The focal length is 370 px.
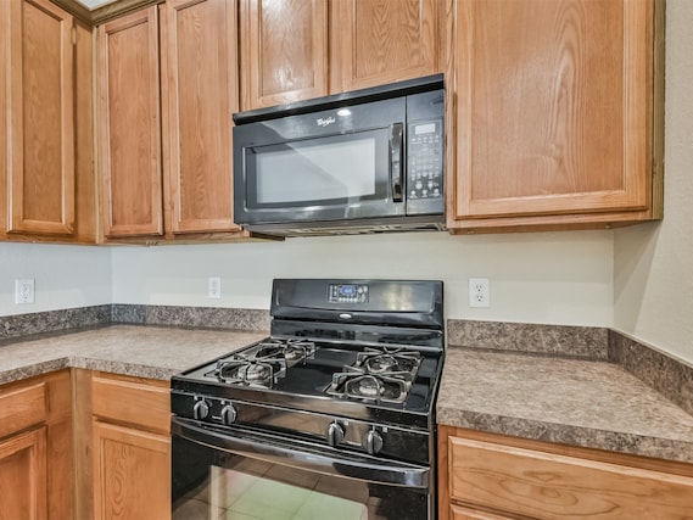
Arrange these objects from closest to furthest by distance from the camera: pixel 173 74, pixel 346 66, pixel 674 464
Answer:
pixel 674 464, pixel 346 66, pixel 173 74

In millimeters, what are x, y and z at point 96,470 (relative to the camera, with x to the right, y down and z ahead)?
(-933, 786, 1338)

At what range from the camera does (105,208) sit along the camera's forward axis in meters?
1.72

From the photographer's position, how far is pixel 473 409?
0.88 metres

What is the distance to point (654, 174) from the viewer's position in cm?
100

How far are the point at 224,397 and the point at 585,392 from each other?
99 cm

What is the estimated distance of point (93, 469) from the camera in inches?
53.1

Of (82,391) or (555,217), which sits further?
(82,391)

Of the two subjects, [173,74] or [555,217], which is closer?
[555,217]

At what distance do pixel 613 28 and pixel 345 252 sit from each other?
3.71 ft

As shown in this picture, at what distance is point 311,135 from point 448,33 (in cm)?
53

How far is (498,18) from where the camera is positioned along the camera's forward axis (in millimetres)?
1115

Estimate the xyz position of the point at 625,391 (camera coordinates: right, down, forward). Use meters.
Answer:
(0.73, 0.35, 1.01)

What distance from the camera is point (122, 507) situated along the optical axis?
1299 millimetres

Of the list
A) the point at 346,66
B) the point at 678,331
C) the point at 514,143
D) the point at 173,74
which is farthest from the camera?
the point at 173,74

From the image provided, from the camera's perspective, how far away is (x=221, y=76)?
150cm

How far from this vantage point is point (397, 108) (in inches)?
45.9

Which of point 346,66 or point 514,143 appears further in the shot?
point 346,66

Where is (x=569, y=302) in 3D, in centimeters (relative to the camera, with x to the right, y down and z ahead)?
(81, 16, 138)

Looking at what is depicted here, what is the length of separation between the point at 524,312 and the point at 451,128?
75 centimetres

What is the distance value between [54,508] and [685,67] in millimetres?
2368

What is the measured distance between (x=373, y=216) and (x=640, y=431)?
824mm

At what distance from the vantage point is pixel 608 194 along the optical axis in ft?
3.35
